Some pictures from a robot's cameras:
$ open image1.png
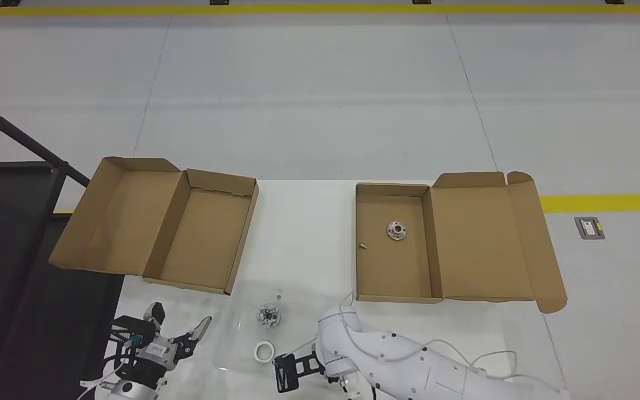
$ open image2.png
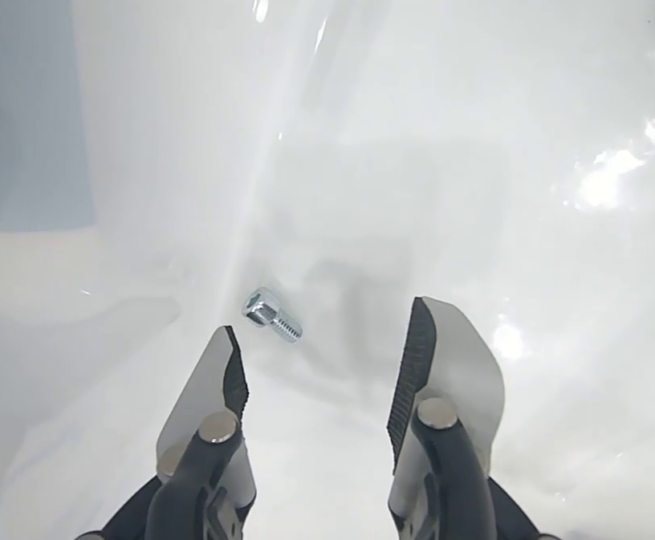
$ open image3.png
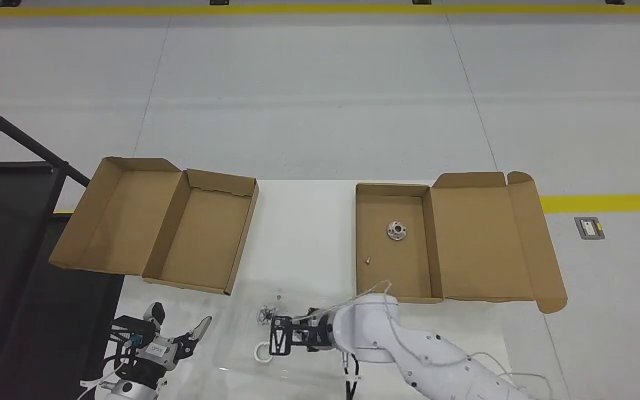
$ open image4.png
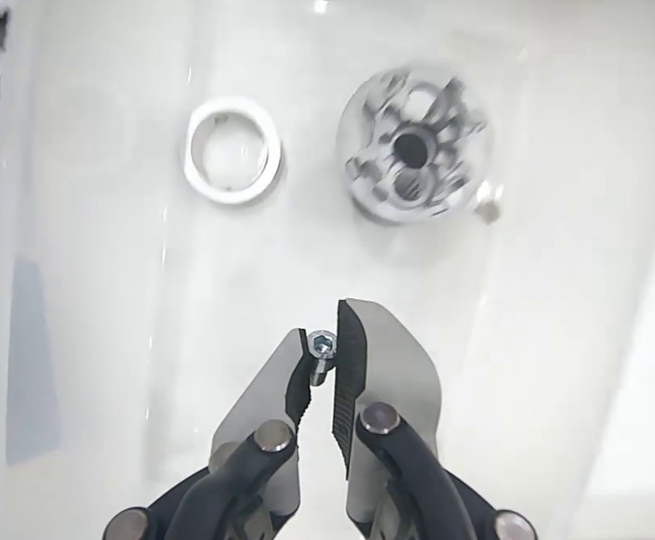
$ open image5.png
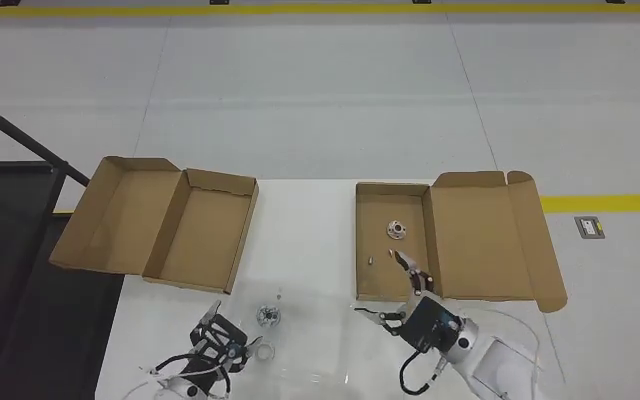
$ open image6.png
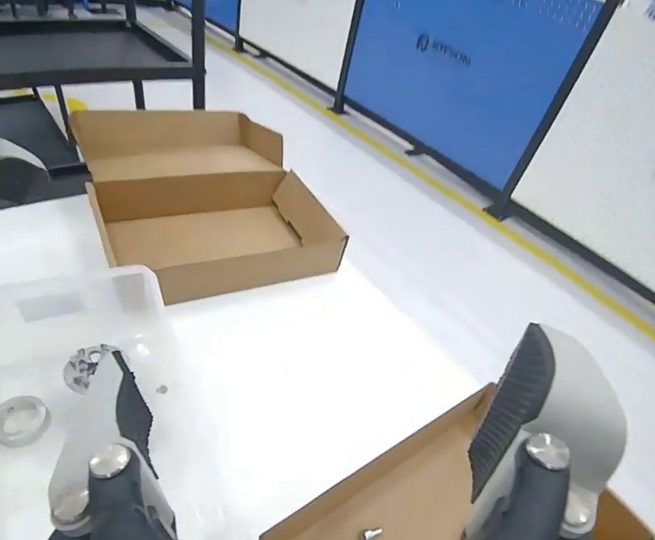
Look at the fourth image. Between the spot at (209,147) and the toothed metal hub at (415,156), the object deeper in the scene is the spot at (209,147).
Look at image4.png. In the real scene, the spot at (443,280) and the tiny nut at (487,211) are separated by 4 centimetres, point to point.
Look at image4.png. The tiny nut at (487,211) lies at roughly 20 centimetres from the camera.
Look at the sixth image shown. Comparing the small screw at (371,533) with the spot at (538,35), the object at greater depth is the spot at (538,35).
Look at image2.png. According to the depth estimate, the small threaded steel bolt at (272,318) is 14 centimetres from the camera.
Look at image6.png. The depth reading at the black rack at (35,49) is 69 centimetres.
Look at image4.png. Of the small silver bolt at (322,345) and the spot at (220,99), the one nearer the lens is the small silver bolt at (322,345).
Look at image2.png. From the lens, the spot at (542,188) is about 11 centimetres away.
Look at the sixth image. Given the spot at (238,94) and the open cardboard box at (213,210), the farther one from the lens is the spot at (238,94).
